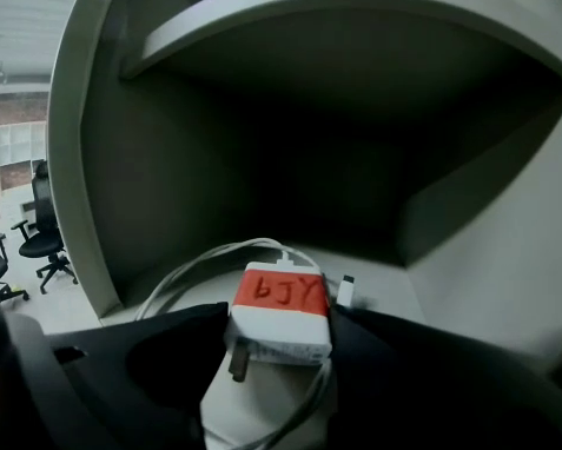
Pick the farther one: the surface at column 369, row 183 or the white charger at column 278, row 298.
It would be the surface at column 369, row 183.

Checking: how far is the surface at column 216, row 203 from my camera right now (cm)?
It's roughly 23.6 cm from the lens.

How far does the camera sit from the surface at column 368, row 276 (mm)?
I'd say 219 mm.

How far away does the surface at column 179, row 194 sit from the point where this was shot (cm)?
The depth is 17.0 cm.

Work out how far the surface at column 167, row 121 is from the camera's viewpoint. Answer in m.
Roughly 0.131 m.

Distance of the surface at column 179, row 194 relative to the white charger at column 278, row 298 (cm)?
It comes to 14.7 cm.

